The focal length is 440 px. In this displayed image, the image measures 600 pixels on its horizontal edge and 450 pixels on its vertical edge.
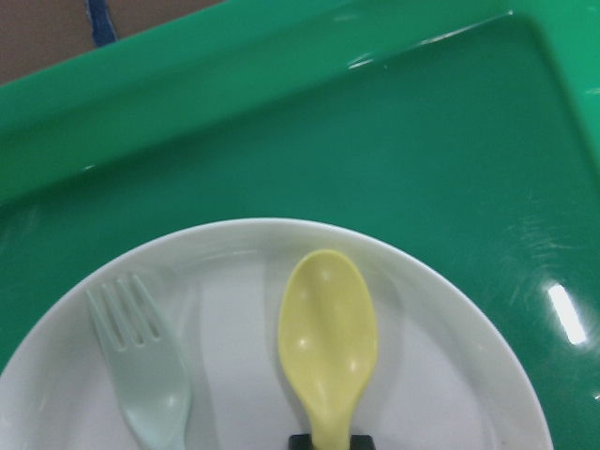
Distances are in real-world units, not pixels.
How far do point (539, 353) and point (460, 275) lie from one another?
4.1 centimetres

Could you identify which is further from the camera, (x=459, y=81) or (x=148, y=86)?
(x=459, y=81)

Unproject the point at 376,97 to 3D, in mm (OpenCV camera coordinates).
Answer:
(28, -48, 161)

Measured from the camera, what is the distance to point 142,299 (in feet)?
0.47

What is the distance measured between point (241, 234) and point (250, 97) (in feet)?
0.17

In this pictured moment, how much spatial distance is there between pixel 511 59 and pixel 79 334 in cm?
18.1

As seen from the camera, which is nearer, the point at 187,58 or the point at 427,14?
the point at 187,58

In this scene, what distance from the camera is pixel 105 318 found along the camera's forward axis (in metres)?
0.14

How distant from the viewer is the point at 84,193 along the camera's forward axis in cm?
15.5

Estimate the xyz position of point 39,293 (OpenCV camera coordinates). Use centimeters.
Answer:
(-9.2, 2.4, 15.4)

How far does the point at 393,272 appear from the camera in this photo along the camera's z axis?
143 mm

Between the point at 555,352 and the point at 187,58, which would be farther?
the point at 555,352

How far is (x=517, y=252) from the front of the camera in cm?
16.1

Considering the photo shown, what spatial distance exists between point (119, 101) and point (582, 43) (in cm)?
16.2

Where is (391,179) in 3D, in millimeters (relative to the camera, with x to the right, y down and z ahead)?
(33, -18, 160)

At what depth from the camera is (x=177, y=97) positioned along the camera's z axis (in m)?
0.14

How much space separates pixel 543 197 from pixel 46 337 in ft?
0.58

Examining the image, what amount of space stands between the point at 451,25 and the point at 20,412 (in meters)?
0.20

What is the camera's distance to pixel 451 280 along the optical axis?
160mm

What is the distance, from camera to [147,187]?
15.6 centimetres

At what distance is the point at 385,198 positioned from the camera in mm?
160
